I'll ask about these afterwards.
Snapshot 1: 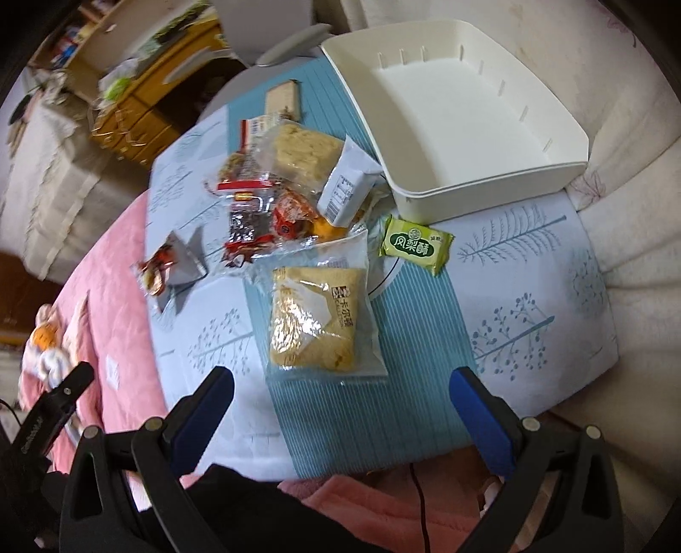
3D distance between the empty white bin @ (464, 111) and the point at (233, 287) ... 42 cm
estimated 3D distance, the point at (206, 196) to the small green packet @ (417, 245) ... 35 cm
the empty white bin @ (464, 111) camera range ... 29 cm
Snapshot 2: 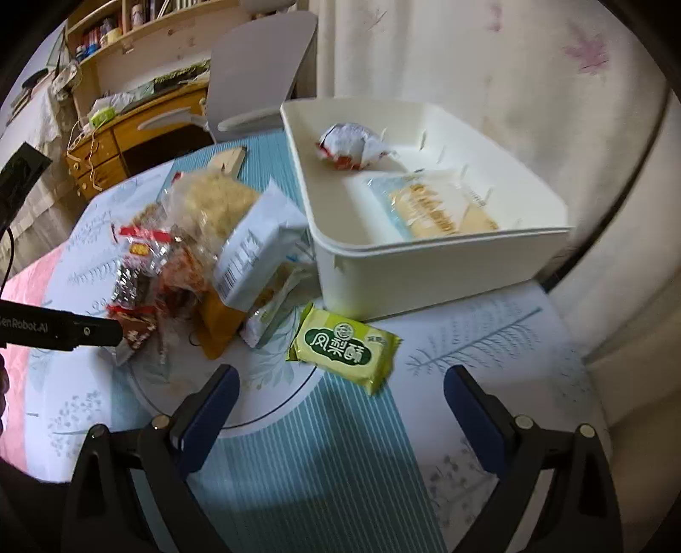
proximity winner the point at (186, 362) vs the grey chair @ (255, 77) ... the point at (186, 362)
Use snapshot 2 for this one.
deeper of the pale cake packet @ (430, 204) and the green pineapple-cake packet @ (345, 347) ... the pale cake packet
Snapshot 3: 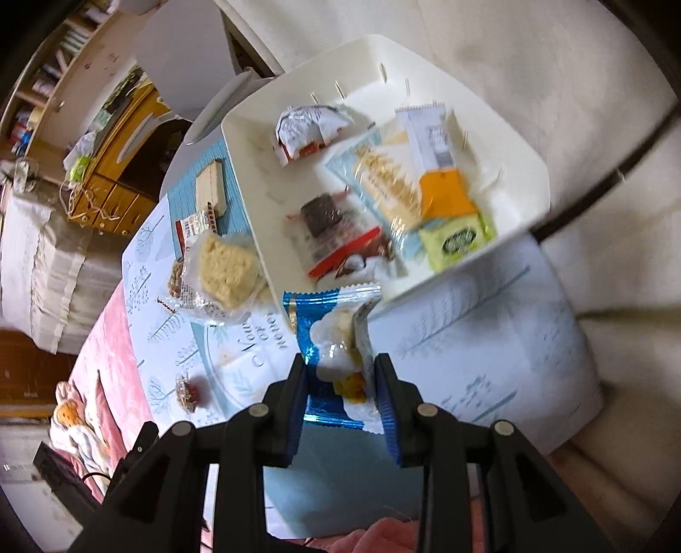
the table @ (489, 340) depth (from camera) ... 22 cm
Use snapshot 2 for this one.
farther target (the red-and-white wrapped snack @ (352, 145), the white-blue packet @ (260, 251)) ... the red-and-white wrapped snack
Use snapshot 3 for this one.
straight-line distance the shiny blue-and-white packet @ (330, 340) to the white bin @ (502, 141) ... 22 cm
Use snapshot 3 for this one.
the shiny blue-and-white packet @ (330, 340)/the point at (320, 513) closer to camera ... the shiny blue-and-white packet @ (330, 340)
